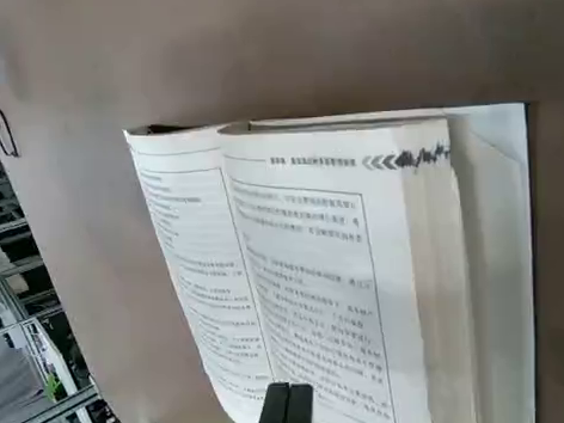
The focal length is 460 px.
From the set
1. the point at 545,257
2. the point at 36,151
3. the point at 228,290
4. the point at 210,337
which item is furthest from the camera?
the point at 36,151

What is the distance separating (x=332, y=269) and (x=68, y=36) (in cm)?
42.0

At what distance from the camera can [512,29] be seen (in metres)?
0.143

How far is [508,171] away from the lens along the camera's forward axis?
0.507 ft

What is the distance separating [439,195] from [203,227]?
0.178 metres

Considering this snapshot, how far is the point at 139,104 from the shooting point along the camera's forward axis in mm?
401

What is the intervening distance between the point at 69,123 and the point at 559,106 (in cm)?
57.9

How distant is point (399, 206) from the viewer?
0.159 metres

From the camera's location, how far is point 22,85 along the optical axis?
73.4 cm

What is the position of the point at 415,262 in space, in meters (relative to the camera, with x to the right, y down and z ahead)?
(0.048, 0.018, 0.164)

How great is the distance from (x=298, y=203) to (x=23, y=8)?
0.543 metres

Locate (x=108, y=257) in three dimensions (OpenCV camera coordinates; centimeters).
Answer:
(-24.8, 6.7, 68.3)

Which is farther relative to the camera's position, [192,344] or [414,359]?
[192,344]

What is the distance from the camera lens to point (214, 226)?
0.295 m

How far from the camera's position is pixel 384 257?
172 mm

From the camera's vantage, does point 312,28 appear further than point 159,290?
No

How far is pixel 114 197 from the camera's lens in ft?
1.823

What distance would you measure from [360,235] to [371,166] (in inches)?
1.15

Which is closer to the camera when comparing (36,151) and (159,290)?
(159,290)

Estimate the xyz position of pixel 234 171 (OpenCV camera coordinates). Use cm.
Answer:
(-2.3, -2.0, 23.8)

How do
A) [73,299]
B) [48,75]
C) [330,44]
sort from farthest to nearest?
[73,299] > [48,75] > [330,44]

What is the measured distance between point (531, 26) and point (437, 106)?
4.2 centimetres

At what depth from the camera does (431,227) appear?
0.160m
